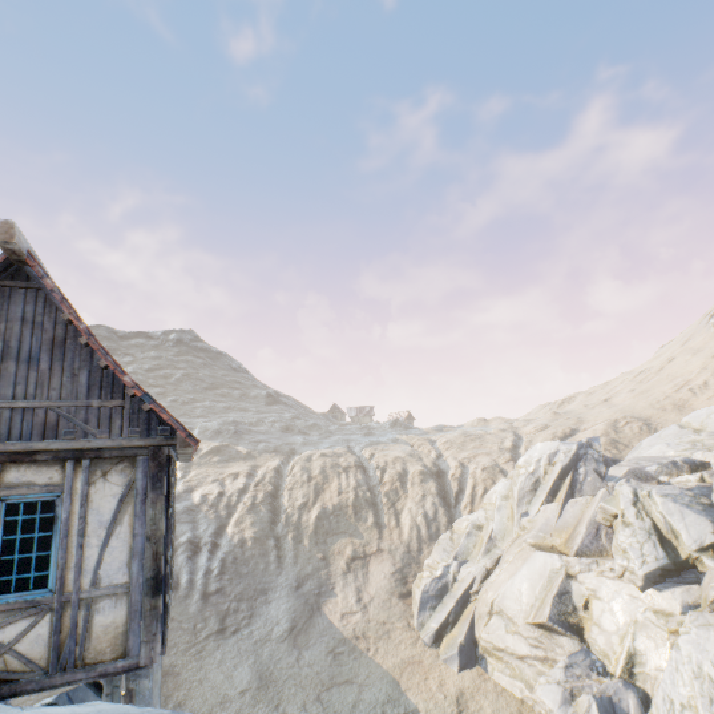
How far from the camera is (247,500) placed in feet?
128

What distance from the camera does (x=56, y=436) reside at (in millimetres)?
5991

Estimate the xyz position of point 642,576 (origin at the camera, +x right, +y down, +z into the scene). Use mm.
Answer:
(13154, 10172, 19539)

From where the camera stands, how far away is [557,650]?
19872 millimetres

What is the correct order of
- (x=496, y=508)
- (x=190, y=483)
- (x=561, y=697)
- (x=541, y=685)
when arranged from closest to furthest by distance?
(x=561, y=697) → (x=541, y=685) → (x=496, y=508) → (x=190, y=483)

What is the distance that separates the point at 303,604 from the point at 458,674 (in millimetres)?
10634

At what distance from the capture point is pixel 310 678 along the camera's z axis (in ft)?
71.5

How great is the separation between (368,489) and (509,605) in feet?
64.9

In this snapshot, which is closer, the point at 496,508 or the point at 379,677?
the point at 379,677

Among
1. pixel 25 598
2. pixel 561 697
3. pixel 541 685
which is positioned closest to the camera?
pixel 25 598

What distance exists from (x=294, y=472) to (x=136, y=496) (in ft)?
132

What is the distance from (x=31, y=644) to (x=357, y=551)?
30088 mm

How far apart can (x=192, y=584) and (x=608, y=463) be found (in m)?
28.6

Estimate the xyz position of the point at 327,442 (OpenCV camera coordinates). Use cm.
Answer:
(-439, 1289, 6304)

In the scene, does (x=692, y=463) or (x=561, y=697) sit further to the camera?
(x=692, y=463)

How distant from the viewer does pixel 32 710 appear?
4.79m

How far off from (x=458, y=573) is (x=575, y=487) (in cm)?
944

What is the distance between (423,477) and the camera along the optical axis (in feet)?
138

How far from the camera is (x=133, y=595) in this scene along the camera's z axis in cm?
594

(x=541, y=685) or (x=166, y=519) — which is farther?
(x=541, y=685)

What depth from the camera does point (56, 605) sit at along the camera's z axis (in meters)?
5.60

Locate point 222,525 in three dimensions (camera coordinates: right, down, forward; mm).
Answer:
(-11262, 14261, 35210)

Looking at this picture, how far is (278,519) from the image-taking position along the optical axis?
37.8 meters
